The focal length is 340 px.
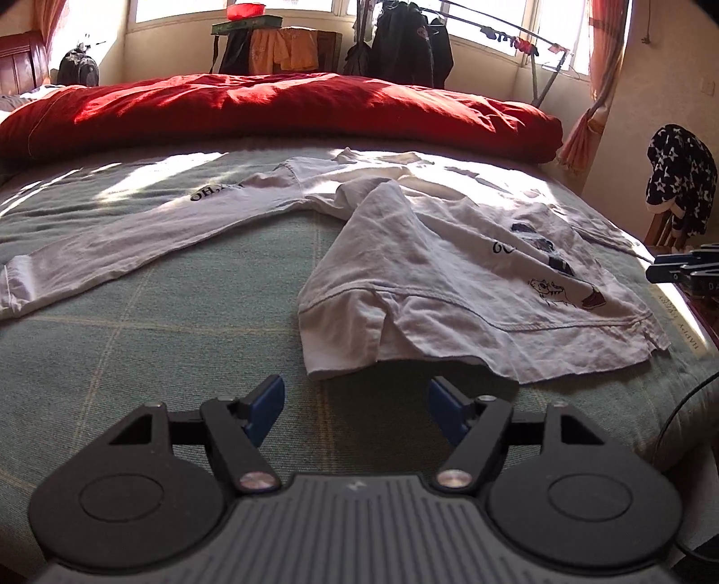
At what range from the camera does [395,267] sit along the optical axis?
242 millimetres

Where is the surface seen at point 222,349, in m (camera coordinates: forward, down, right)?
(0.221, 0.032, -0.094)

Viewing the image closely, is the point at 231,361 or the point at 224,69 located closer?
the point at 231,361

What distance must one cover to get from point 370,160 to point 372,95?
0.907ft

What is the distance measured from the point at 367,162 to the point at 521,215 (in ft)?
0.919

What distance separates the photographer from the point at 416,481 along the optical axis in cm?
6.0

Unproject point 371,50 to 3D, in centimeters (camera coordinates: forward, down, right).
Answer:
(158.2, -151.6, 9.2)

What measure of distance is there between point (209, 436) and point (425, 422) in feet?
0.500

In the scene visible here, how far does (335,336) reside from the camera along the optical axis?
0.707 feet

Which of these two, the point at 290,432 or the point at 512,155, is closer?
the point at 290,432

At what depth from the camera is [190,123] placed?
608 millimetres

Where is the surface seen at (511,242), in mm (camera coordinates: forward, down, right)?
(393, -79, 199)

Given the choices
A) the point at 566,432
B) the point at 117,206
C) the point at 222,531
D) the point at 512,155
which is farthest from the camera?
the point at 512,155

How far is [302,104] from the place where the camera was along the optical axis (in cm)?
66.1

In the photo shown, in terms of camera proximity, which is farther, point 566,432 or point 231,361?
point 231,361

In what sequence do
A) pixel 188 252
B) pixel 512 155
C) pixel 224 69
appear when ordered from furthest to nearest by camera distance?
pixel 224 69, pixel 512 155, pixel 188 252

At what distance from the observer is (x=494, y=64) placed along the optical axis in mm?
2099

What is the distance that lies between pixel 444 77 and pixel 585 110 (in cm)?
98.7

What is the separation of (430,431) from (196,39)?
8.802 ft

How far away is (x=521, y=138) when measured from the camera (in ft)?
2.737

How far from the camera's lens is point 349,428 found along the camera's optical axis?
19.1cm

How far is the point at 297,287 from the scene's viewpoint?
283 mm

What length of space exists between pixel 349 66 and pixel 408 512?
7.371ft
